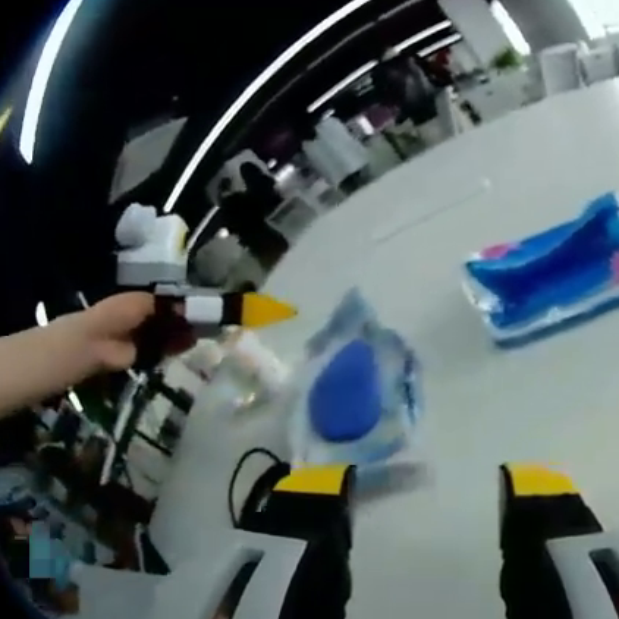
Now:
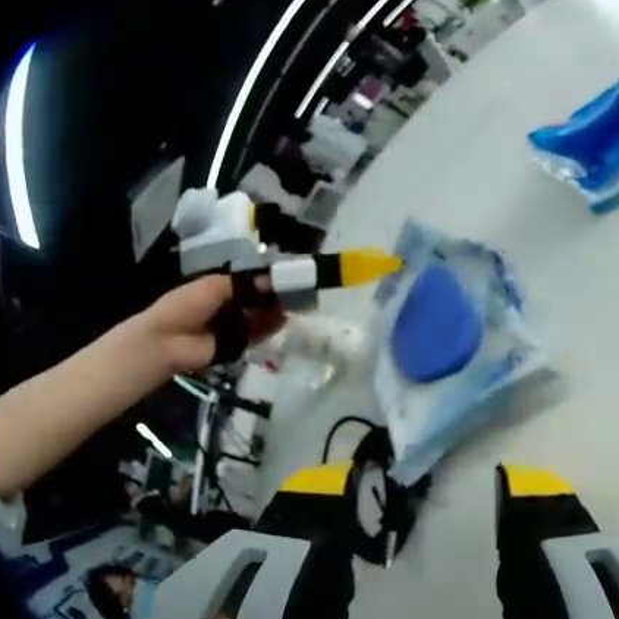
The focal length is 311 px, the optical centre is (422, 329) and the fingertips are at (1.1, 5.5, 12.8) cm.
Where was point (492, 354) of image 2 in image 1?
[381, 437]
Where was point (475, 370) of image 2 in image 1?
[366, 445]
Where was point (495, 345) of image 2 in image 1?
[385, 430]
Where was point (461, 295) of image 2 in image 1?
[374, 376]
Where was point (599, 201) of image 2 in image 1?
[504, 338]
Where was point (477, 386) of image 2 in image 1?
[363, 458]
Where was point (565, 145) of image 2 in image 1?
[492, 280]
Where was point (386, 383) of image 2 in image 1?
[297, 427]
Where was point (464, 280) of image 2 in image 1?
[379, 364]
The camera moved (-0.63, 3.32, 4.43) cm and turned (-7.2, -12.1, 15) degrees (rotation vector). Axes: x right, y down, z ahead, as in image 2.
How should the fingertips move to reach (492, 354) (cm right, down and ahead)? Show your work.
Match in image 1: (381, 437)
Lens distortion: too large to triangulate
Depth by eye ≈ 16.6 cm
Right of the camera = (x - centre x) × depth / focal length = (492 - 422) × 16.6 / 311 = 3.7 cm
Down from the camera = (y - centre y) × depth / focal length = (354 - 329) × 16.6 / 311 = 1.3 cm
Offset = (right, down, depth) - fingertips = (3.7, 1.3, 16.6) - (1.1, 5.5, 12.8) = (2.6, -4.2, 3.8) cm
Between the fingers? no
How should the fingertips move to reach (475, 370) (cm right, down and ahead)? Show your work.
Match in image 1: (366, 445)
Lens distortion: too large to triangulate
Depth by eye ≈ 17.0 cm
Right of the camera = (x - centre x) × depth / focal length = (475 - 422) × 17.0 / 311 = 2.9 cm
Down from the camera = (y - centre y) × depth / focal length = (370 - 329) × 17.0 / 311 = 2.2 cm
Offset = (right, down, depth) - fingertips = (2.9, 2.2, 17.0) - (1.1, 5.5, 12.8) = (1.8, -3.3, 4.2) cm
Between the fingers? no
